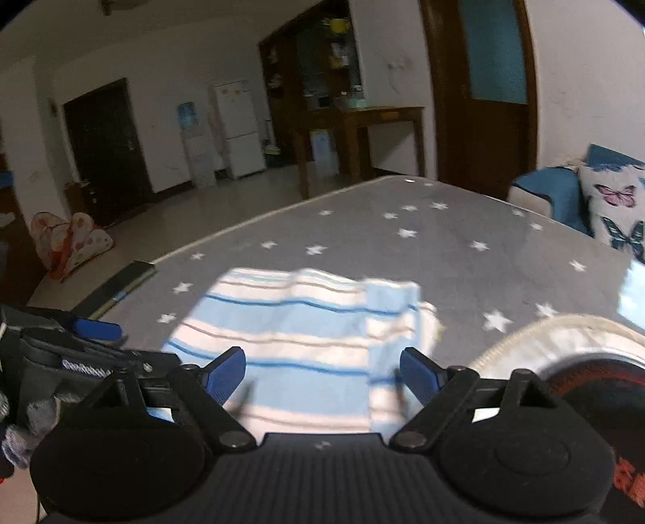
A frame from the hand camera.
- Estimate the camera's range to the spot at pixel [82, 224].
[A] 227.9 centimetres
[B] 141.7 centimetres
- [A] 227.9 centimetres
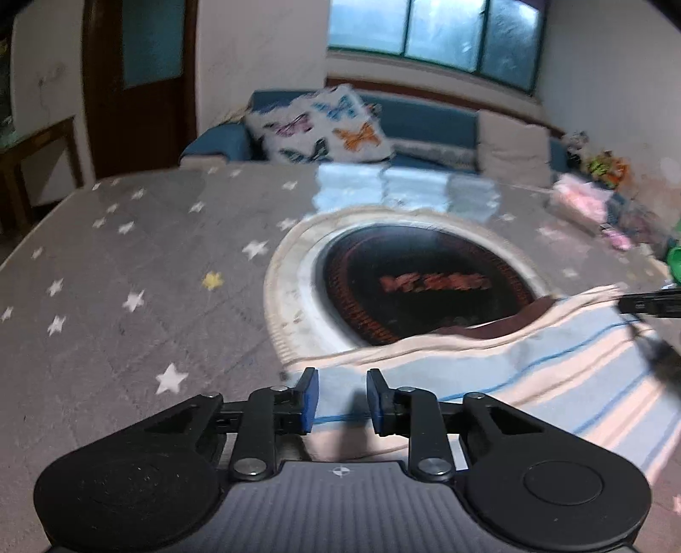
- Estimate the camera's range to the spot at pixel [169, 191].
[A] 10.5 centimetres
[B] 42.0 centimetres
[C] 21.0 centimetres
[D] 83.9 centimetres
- [B] 42.0 centimetres
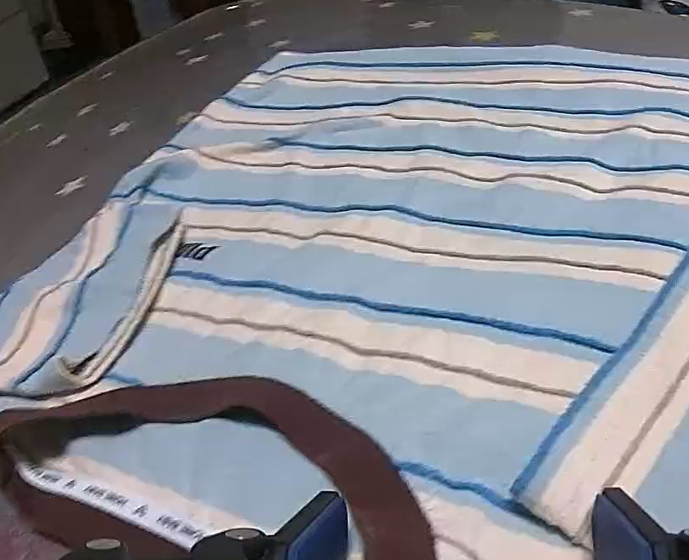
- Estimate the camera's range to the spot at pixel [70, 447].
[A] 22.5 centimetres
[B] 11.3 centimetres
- [A] 22.5 centimetres
